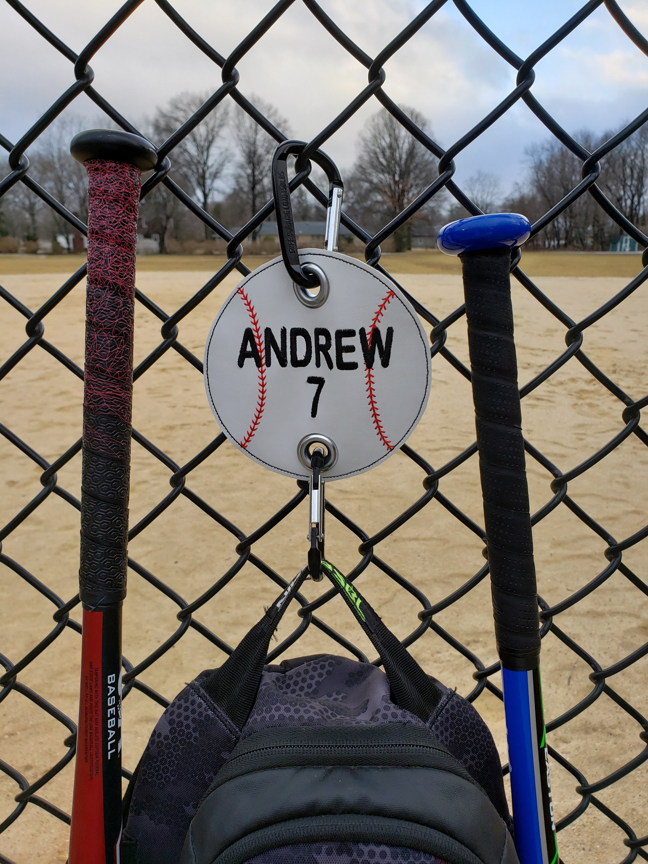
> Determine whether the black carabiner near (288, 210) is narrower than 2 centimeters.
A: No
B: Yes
A: No
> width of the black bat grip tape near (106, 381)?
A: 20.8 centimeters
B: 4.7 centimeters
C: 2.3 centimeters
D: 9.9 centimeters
C: 2.3 centimeters
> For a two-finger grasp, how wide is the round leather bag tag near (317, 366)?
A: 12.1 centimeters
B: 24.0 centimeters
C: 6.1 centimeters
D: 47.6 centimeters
A: 12.1 centimeters
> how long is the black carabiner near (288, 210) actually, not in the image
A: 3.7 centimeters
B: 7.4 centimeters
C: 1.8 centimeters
B: 7.4 centimeters
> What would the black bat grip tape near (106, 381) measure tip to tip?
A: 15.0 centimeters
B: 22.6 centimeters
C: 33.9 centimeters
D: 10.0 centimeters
B: 22.6 centimeters
